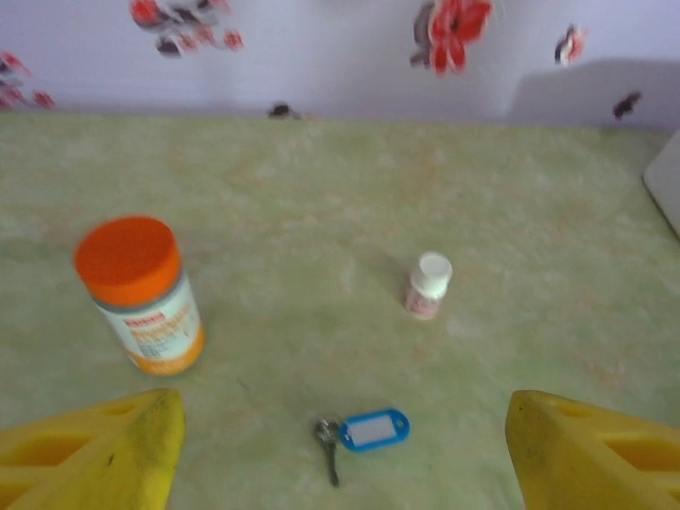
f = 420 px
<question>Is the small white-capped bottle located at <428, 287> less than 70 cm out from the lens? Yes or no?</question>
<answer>Yes.</answer>
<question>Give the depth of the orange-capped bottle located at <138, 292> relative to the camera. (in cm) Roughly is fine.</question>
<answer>Its depth is about 22 cm.</answer>
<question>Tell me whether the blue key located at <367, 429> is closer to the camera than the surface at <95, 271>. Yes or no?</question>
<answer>No.</answer>
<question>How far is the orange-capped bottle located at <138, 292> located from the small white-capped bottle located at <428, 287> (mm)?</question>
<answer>~198 mm</answer>
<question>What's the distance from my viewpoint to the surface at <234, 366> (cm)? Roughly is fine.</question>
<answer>It's roughly 30 cm from the lens.</answer>
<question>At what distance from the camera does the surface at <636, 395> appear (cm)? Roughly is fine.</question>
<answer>32 cm.</answer>
